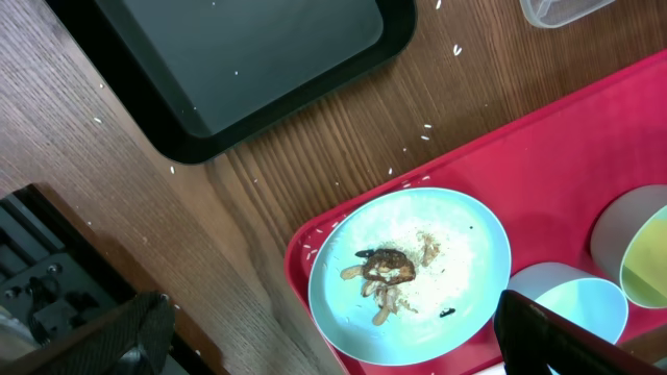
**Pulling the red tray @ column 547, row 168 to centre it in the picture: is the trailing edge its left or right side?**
right

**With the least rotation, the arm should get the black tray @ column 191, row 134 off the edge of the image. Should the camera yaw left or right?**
right

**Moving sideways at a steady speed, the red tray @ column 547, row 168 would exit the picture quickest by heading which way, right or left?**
right

